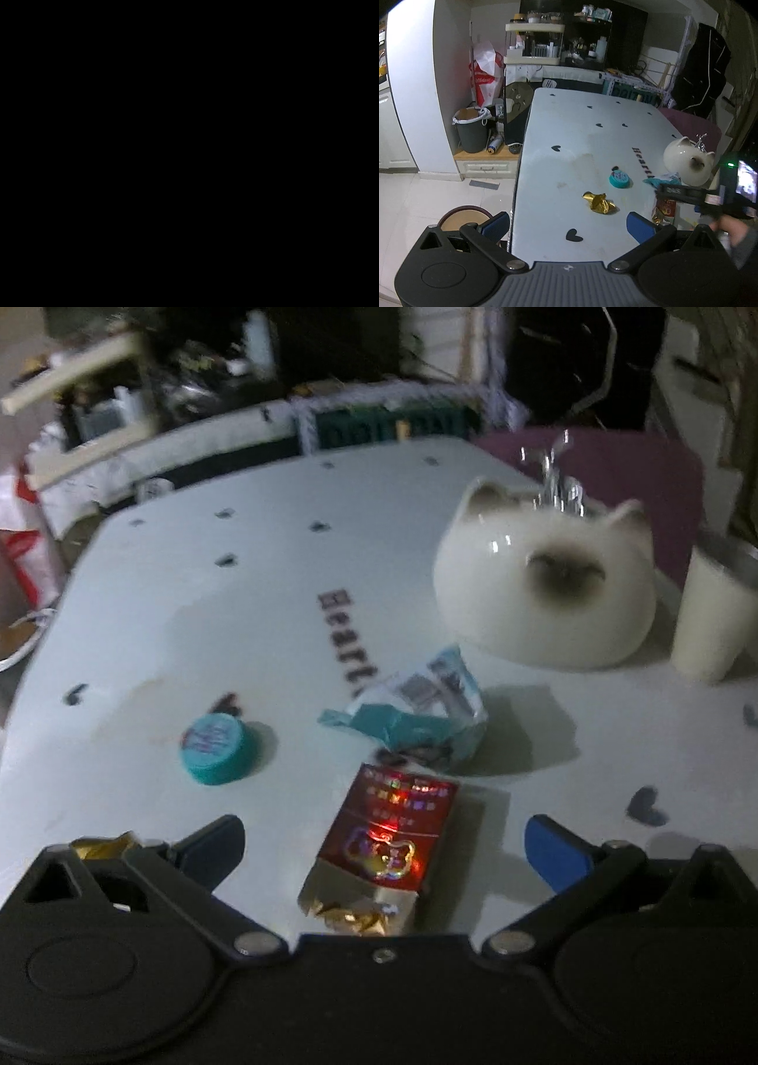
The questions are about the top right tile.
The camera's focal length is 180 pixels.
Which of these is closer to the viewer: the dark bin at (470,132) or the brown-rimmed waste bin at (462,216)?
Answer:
the brown-rimmed waste bin
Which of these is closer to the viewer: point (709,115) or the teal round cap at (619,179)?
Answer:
the teal round cap at (619,179)
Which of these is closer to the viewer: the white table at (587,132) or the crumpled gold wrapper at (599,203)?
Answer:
the crumpled gold wrapper
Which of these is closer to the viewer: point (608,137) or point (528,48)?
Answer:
point (608,137)
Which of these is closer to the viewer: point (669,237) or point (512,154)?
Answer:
point (669,237)
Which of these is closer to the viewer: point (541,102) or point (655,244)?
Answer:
point (655,244)
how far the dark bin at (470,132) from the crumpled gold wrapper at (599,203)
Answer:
about 40.4 inches
